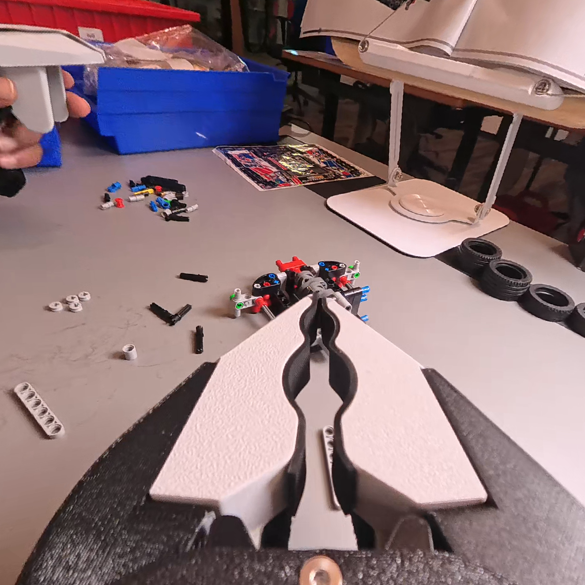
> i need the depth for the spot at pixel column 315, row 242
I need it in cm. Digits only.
39.3
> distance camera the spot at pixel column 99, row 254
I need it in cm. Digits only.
34.4
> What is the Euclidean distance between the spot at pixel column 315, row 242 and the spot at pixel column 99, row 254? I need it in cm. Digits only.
20.6
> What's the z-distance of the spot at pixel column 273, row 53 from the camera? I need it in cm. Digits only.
366.5
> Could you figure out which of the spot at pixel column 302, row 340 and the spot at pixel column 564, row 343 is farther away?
spot at pixel column 564, row 343
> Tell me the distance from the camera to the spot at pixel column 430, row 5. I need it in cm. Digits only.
36.6
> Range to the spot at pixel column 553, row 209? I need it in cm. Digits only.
177.8
